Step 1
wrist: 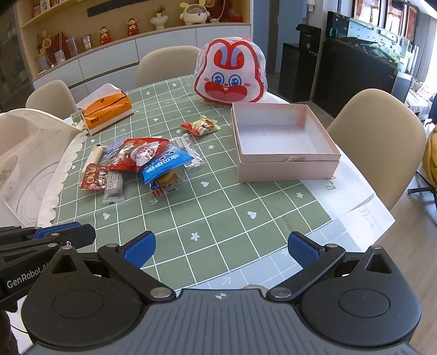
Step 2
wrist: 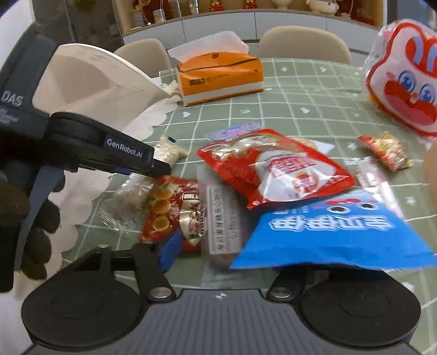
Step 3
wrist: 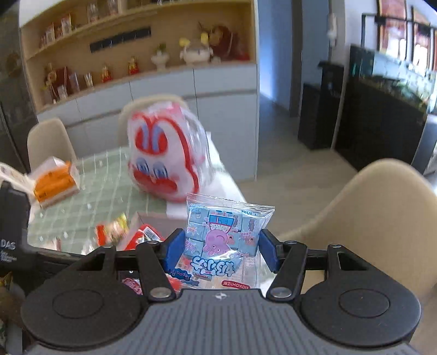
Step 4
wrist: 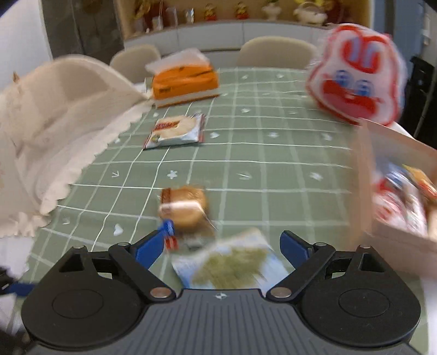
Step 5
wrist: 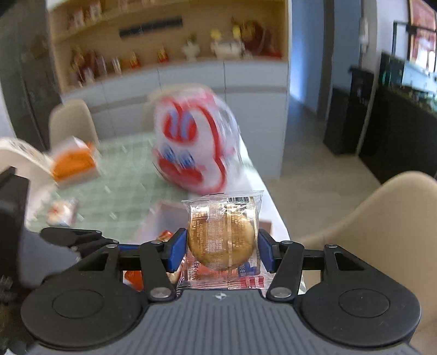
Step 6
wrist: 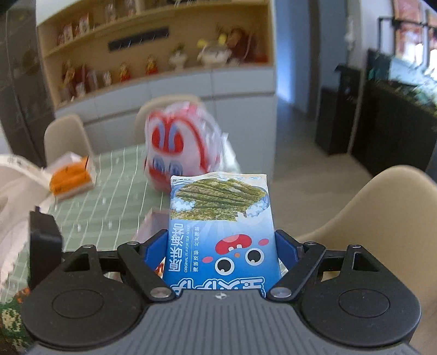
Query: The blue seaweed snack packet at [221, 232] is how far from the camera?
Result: 0.121 metres.
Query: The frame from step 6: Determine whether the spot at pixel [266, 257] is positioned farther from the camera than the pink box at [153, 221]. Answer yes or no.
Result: No.
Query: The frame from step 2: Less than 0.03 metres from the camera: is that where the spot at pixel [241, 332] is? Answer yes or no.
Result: No.
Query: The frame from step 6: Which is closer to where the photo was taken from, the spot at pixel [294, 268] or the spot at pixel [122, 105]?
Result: The spot at pixel [294, 268].
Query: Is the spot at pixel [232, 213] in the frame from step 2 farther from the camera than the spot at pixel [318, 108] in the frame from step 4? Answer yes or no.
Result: No.
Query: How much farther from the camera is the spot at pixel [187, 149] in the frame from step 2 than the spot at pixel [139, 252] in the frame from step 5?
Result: 0.180 metres.
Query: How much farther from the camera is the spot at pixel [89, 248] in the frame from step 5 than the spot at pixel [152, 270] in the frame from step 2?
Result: 0.097 metres.
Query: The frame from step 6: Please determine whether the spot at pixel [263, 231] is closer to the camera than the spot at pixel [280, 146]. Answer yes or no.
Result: Yes.
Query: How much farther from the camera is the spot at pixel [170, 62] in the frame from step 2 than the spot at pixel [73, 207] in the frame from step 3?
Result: 0.522 metres.
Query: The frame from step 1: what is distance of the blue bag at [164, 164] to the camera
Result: 0.341 metres.
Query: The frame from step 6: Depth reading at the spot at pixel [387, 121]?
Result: 1.323 metres.
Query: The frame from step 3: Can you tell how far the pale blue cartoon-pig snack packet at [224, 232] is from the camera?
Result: 0.143 metres.
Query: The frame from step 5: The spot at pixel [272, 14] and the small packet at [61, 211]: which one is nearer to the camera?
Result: The small packet at [61, 211].
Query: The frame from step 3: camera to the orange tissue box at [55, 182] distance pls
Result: 0.461 metres.
